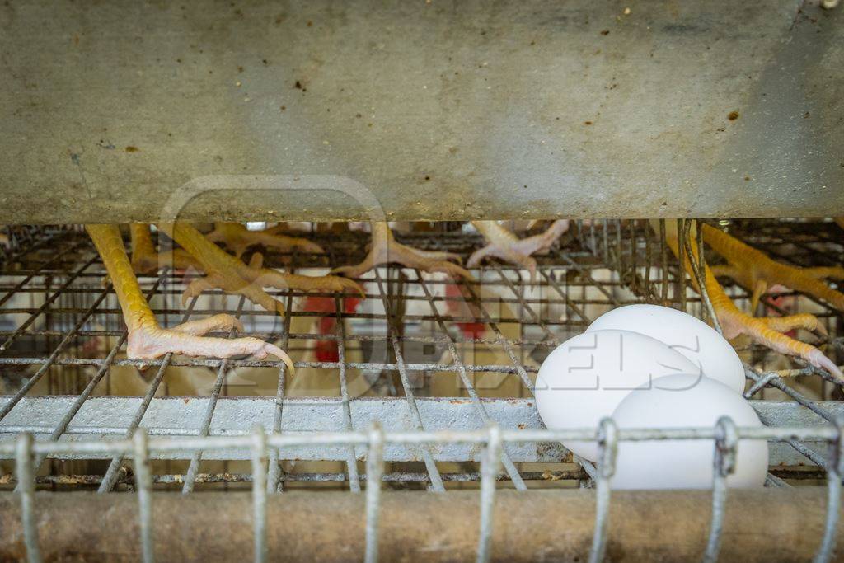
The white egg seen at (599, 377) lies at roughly 329 millimetres from the camera.
